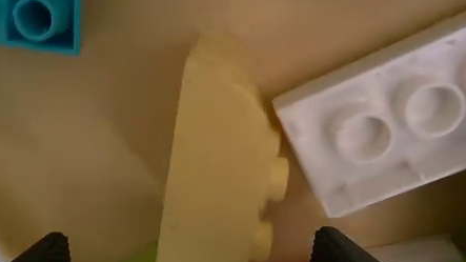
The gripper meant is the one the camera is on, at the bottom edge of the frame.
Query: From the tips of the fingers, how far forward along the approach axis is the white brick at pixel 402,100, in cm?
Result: About 1.5 cm.
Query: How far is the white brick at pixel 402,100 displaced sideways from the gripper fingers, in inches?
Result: 1.9 in right.
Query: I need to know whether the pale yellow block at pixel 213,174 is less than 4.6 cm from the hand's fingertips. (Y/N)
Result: Y.
